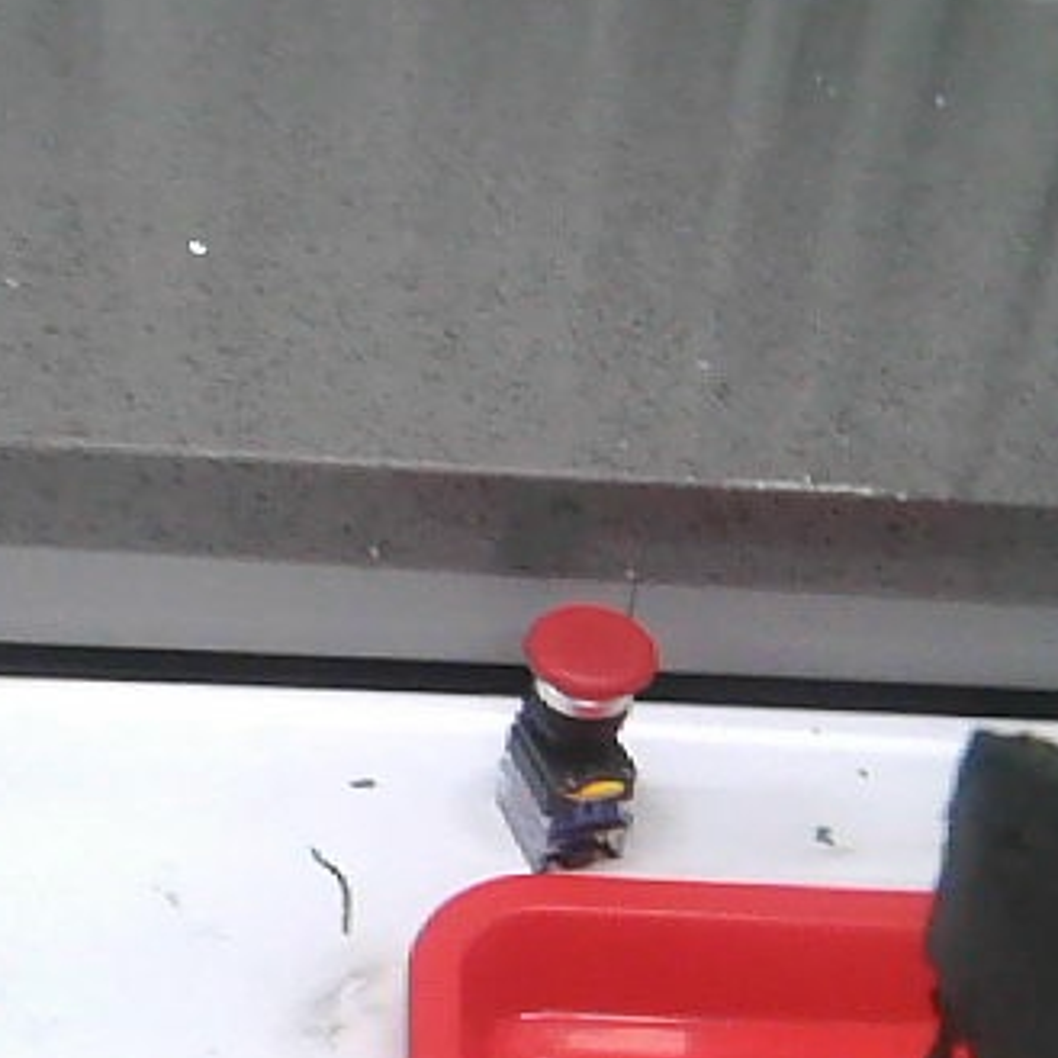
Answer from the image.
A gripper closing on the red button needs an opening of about 0.038 m.
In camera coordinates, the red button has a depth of 0.452 m.
